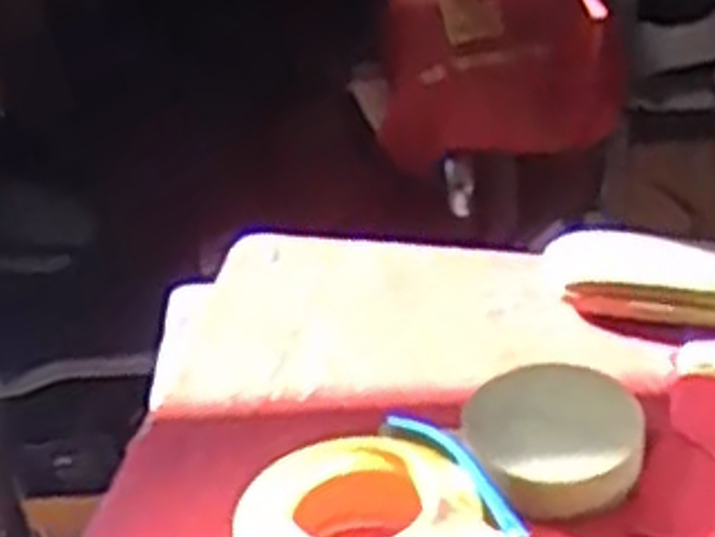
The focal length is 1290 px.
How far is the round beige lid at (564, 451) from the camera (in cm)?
72.7
